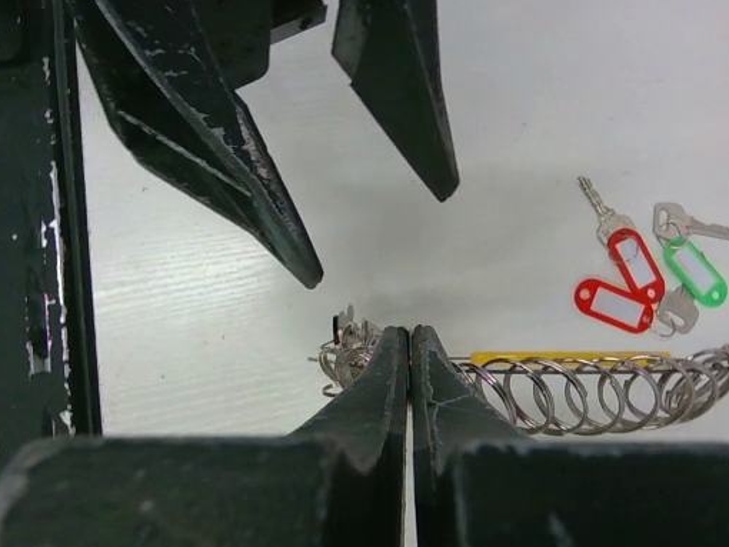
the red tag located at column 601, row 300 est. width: 0.8 inches
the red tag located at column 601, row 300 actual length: 1.9 inches
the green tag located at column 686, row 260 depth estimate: 13.3 inches
